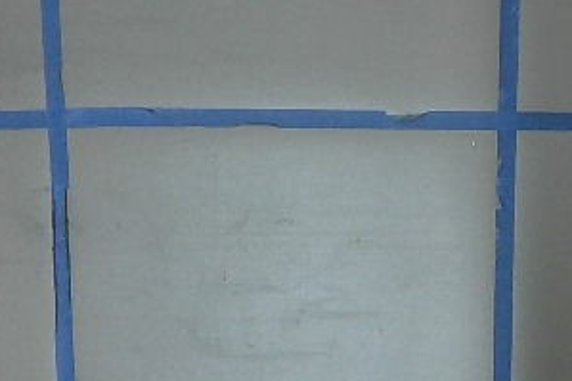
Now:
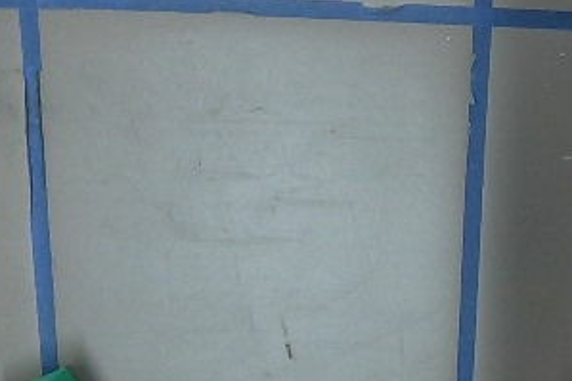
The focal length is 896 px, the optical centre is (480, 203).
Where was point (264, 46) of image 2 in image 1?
[289, 158]
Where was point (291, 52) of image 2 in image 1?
[316, 163]
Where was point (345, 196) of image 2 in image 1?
[371, 307]
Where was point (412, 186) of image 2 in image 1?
[440, 295]
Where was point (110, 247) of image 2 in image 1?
[133, 366]
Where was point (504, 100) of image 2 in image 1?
[531, 205]
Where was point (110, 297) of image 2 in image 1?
out of view
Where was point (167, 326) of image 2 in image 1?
out of view
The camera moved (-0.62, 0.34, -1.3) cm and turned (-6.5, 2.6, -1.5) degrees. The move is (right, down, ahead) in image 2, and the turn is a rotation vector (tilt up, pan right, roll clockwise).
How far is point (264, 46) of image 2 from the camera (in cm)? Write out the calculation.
Same point in image 1: (289, 158)
Lens distortion: small
Without the rotation = (289, 158) rotated by (6.5, -2.6, 1.5) degrees = (246, 48)
Parallax in x = 246 − 264 = -18 px
Pixels from centre = 246 − 480 = -234 px
Depth = (focal length × move right − pixels from centre × move ahead) ÷ parallax = (896 × (-0.62) − (-234) × (-1.3)) ÷ (-18) = (-555.52 − 304.2) ÷ (-18) = -859.72 ÷ (-18) = 47.8 cm
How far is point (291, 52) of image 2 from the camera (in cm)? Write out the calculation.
Same point in image 1: (316, 163)
Lens distortion: small
Without the rotation = (316, 163) rotated by (6.5, -2.6, 1.5) degrees = (274, 54)
Parallax in x = 274 − 291 = -17 px
Pixels from centre = 274 − 480 = -206 px
Depth = (focal length × move right − pixels from centre × move ahead) ÷ parallax = (896 × (-0.62) − (-206) × (-1.3)) ÷ (-17) = (-555.52 − 267.8) ÷ (-17) = -823.32 ÷ (-17) = 48.4 cm
